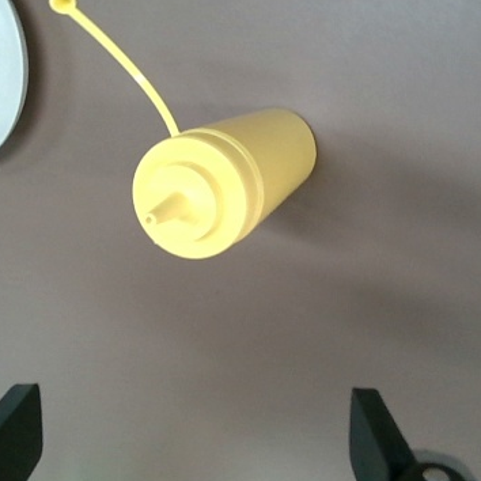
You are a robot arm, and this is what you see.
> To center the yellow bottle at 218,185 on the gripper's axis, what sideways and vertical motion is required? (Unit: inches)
0.1 in to the right; 2.4 in up
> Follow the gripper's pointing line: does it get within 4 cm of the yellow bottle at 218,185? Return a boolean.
False
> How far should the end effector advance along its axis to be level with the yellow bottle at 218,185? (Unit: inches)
3.5 in
